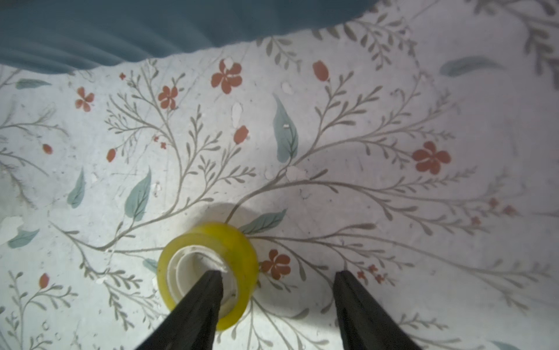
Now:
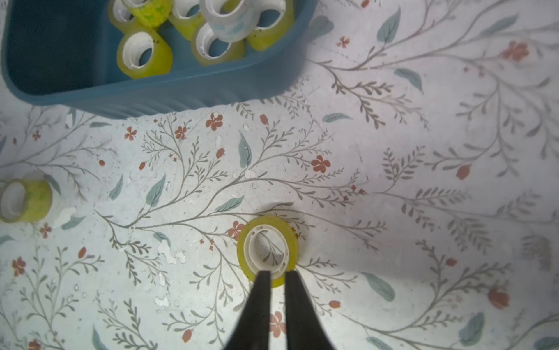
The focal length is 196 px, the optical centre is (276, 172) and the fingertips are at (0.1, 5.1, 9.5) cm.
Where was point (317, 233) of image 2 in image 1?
[417, 277]
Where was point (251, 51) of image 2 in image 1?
out of view
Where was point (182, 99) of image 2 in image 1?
[167, 32]
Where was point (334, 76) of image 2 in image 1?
out of view
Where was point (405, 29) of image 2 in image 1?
out of view
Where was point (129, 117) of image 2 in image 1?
[77, 70]
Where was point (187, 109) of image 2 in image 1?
[176, 52]
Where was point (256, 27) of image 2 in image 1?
out of view
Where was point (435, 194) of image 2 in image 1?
out of view
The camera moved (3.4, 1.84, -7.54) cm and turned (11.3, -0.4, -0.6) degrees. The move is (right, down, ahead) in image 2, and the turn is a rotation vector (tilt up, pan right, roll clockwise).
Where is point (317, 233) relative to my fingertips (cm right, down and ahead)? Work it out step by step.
Match in image 1: (417, 277)
Lens distortion: small
With the camera's turn undone = (417, 277) rotated by (-11.3, 0.4, 0.6) degrees = (438, 336)
Parallax in x = 438 - 317 = 121 px
Pixels from centre = 438 - 276 = 162 px
Depth = (focal length * move right - pixels from centre * move ahead) / parallax = (196 * 3.4 - 162 * (-7.54)) / 121 = (666.4 - (-1221.48)) / 121 = 1887.88 / 121 = 15.6 cm
Right of the camera ≈ 3.3 cm
Down from the camera ≈ 4.6 cm
From the fingertips = (right, down, depth) - fingertips = (3.3, 4.6, 15.6) - (0.1, 5.1, 9.5) = (3.2, -0.5, 6.1) cm
Would the fingertips close on that exact spot? no
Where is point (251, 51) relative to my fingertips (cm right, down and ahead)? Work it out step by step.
Match in image 1: out of view, so can't triangulate
Depth ≈ 18.6 cm
Right of the camera ≈ -2.4 cm
Down from the camera ≈ -10.6 cm
From the fingertips = (right, down, depth) - fingertips = (-2.4, -10.6, 18.6) - (0.1, 5.1, 9.5) = (-2.5, -15.7, 9.1) cm
Would the fingertips close on that exact spot? no
